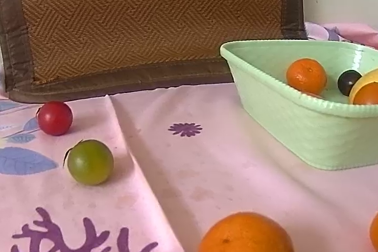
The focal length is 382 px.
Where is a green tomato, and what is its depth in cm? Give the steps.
Location: (90, 161)
Edge pixels: (77, 143), (104, 183)
Span in pixels = sqrt((104 - 77)**2 + (183 - 143)**2) = 48 px
Physical span ~ 2.9 cm
Distance from the camera = focal length * physical span / span in pixels = 382 * 2.9 / 48 = 23.1 cm
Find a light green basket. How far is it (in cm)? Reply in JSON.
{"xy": [349, 137], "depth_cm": 22.7}
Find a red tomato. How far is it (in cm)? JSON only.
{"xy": [55, 118], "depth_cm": 26.5}
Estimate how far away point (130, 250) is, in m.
0.18
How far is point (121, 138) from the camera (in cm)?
26.6
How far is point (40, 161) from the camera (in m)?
0.24
